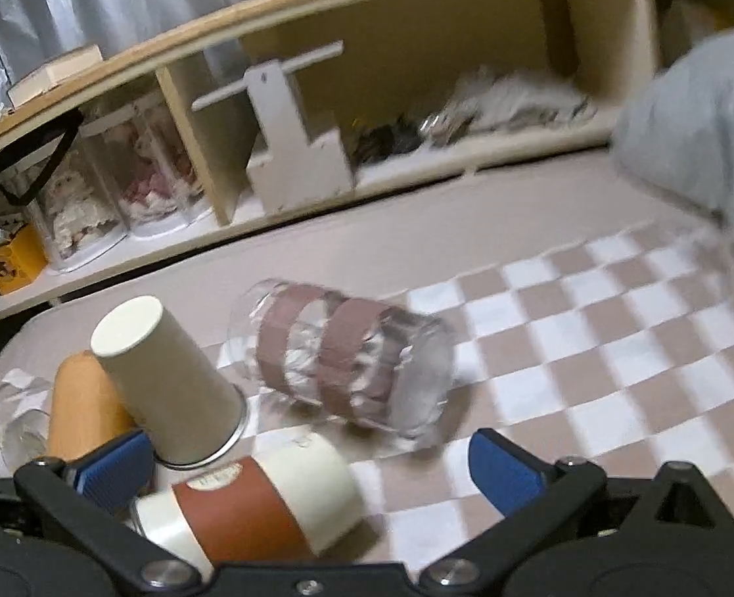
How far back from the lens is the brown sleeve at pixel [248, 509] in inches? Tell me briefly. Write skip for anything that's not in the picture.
Somewhere near 7.6 inches.

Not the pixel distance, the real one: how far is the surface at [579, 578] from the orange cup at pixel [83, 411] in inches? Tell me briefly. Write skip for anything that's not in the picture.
It's about 12.0 inches.

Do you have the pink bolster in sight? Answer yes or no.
no

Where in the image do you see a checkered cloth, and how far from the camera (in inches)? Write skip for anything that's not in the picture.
[598, 381], 10.7 inches

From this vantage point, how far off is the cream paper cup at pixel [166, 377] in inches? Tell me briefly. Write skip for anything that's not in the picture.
It's about 10.6 inches away.

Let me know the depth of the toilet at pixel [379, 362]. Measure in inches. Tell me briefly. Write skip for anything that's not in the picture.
skip

